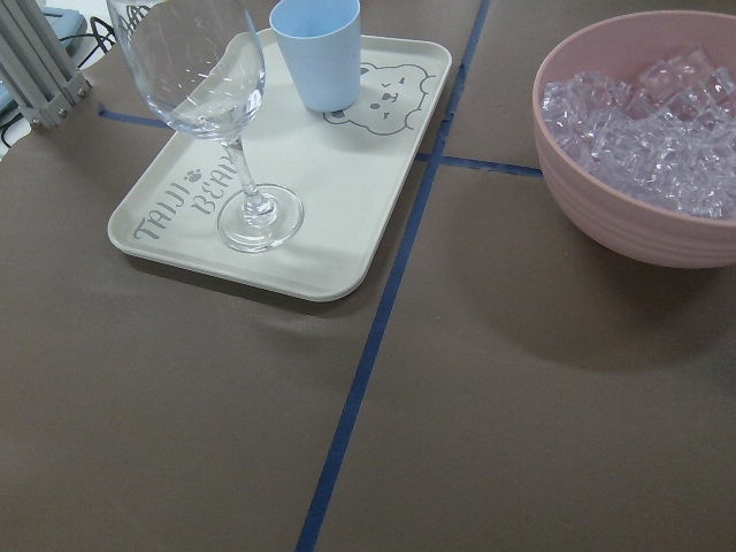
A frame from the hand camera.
I want to know how far the spot at 697,365 is from the camera. ~33.2 cm
Estimate the distance from the camera to the spot at 208,420. ~34.4 cm
How far back from the lens is the spot at 556,215? ~40.9 cm
Need the farther of the spot at 643,196 and the spot at 380,31 from the camera. The spot at 380,31
Can you tell how far the spot at 217,280 is from the camera? ~40.8 cm
In the actual world, the spot at 380,31 is how far from the spot at 217,280? ~33.6 cm
Give me the range from the camera to the spot at 39,329. ~39.7 cm
